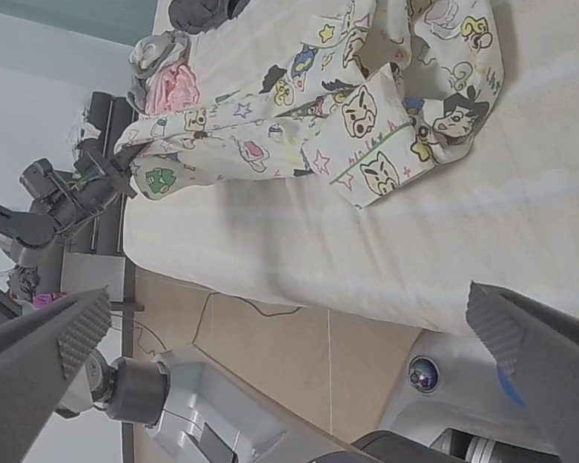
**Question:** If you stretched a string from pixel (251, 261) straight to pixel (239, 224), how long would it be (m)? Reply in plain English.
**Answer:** Straight-line distance, pixel (251, 261) to pixel (239, 224): 0.069 m.

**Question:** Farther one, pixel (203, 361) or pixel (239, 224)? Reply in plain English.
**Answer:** In this photo, of pixel (203, 361) and pixel (239, 224), the more distant one is pixel (239, 224).

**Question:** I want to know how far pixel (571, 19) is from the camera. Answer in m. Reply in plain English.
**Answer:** As far as I can tell, pixel (571, 19) is 0.200 m from the camera.

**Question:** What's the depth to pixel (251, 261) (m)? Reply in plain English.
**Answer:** Pixel (251, 261) sits 0.587 m from the camera.

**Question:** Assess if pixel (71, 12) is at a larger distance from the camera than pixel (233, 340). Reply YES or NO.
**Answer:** YES

